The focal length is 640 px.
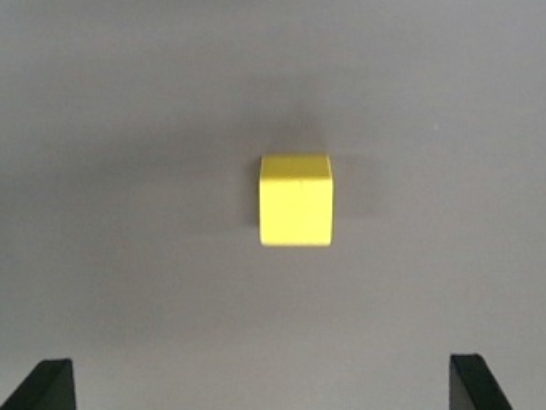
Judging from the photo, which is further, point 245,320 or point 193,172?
point 245,320

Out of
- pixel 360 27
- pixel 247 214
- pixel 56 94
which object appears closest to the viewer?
pixel 360 27

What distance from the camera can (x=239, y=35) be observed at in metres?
0.432

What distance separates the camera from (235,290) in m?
0.520

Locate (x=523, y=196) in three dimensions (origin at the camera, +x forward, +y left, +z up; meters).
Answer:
(0.477, -0.191, 0.006)

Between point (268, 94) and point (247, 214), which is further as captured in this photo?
point (247, 214)

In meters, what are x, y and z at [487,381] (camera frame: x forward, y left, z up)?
(0.134, -0.045, -0.036)

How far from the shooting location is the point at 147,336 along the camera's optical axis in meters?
0.541

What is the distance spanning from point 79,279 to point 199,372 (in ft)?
0.420

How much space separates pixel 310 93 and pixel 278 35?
4.7 cm

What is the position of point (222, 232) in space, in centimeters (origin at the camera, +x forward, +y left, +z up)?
(49.8, 3.8, -2.0)

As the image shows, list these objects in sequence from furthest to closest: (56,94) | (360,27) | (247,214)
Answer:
(247,214), (56,94), (360,27)

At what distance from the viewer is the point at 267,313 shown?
0.528 m

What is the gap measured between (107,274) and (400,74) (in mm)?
274

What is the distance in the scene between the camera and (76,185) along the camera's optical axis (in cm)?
48.4

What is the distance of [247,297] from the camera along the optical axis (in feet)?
1.714

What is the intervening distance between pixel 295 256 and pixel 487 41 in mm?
216

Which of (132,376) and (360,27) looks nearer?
(360,27)

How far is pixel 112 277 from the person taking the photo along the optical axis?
518 millimetres

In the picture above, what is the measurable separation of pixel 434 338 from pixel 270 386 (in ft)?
0.474

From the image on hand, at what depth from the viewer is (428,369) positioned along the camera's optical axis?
0.548 m

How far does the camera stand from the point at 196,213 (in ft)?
1.613

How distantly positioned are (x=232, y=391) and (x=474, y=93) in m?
0.319
